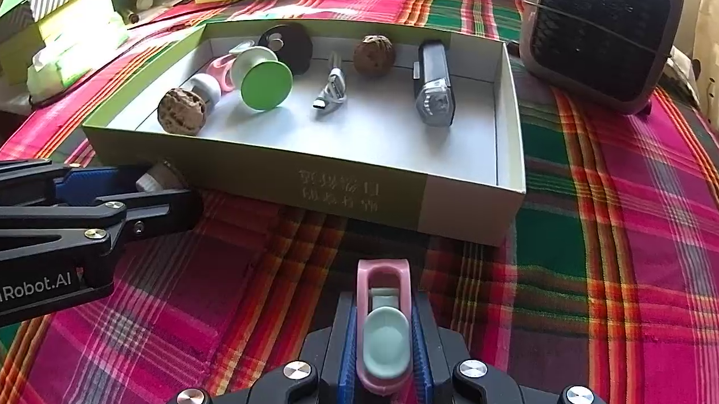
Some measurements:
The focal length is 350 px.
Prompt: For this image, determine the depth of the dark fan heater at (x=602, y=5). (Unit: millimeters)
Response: 170

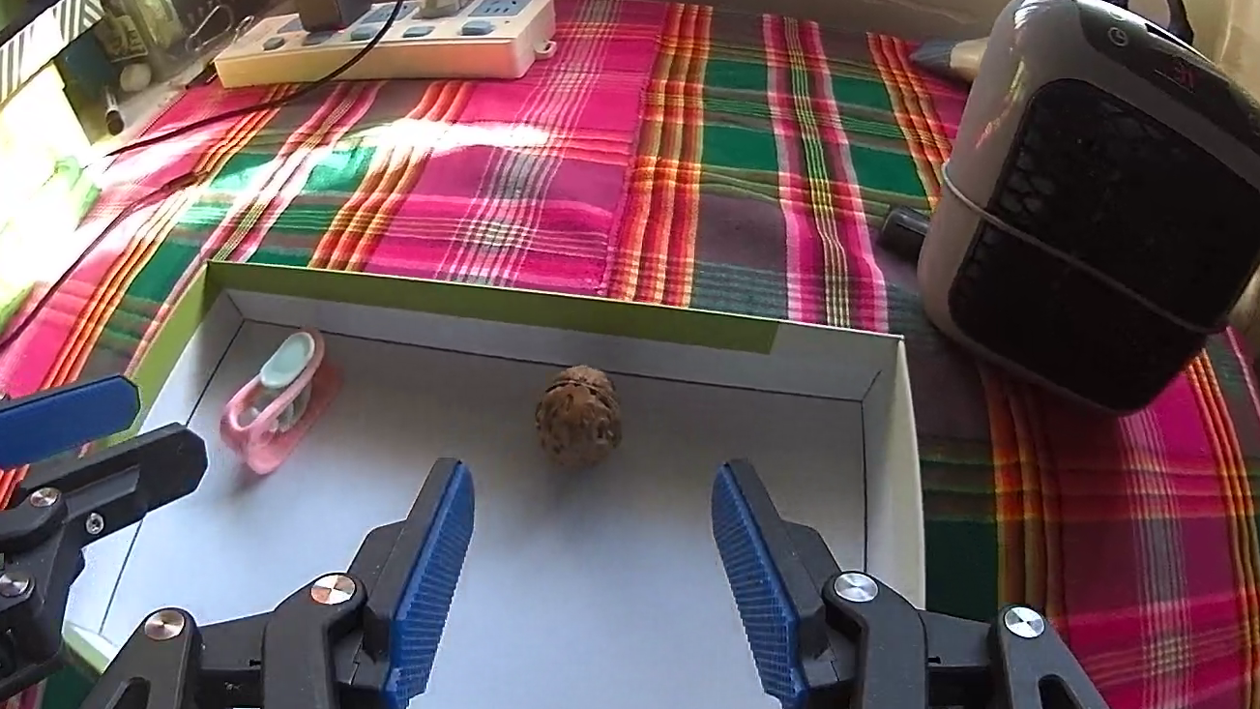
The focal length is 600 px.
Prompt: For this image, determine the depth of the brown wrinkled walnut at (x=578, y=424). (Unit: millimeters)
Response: 151

